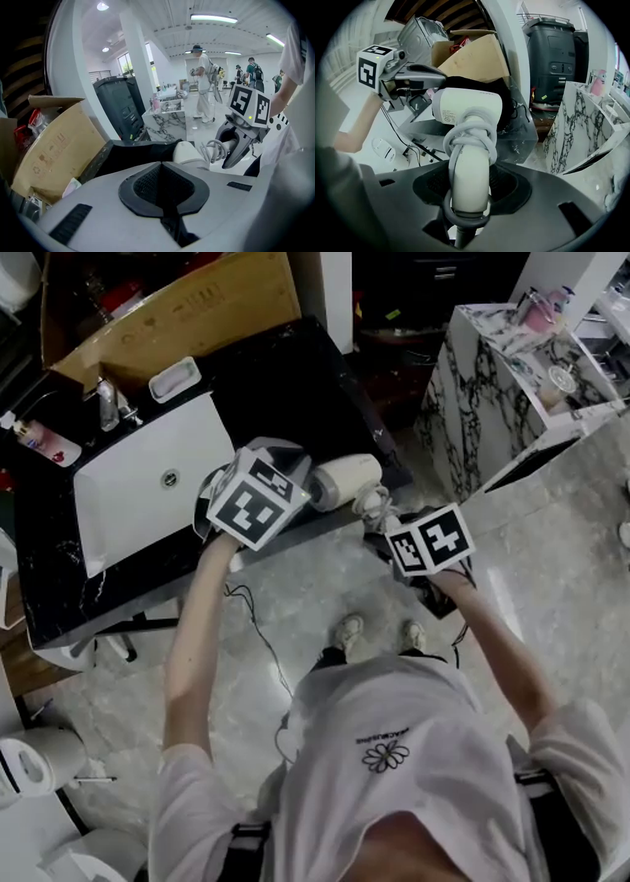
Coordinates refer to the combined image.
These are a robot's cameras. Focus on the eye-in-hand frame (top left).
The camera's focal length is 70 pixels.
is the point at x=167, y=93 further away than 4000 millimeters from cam No
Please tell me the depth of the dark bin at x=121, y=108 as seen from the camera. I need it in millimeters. 894 millimeters
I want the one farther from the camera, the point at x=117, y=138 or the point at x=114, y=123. The point at x=114, y=123
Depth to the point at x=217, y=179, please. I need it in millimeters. 47 millimeters
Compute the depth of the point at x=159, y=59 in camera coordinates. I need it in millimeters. 4250 millimeters
